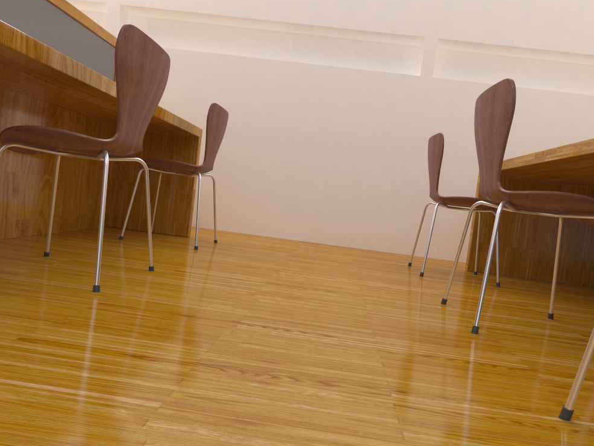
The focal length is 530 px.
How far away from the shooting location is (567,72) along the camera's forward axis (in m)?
3.74

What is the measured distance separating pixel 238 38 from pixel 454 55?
155cm

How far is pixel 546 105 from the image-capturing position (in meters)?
3.54

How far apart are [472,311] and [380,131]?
208cm

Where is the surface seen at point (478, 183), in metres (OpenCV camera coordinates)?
(1.04, -0.22, 3.04)

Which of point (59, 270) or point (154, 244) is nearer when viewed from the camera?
point (59, 270)

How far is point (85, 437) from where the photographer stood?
2.00 ft

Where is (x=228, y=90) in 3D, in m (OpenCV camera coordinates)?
(-0.48, -0.91, 3.69)

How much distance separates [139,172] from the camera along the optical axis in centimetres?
253

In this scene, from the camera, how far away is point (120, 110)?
1.43 m

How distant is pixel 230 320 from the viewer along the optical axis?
4.06ft

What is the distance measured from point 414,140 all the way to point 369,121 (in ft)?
1.09

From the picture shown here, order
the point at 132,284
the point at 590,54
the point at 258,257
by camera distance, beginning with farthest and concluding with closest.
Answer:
the point at 590,54, the point at 258,257, the point at 132,284

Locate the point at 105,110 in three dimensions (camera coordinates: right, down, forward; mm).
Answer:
(-799, -469, 2229)

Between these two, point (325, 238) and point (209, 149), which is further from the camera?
point (325, 238)

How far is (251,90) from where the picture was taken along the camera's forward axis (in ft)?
12.1

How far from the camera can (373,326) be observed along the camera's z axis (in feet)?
4.46

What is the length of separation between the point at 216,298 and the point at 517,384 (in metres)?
0.78

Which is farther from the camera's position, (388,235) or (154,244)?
(388,235)

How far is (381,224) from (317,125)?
2.62 feet

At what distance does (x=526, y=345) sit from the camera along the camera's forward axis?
1.36 meters

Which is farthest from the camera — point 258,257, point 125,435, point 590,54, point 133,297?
point 590,54

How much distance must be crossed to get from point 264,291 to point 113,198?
167 cm
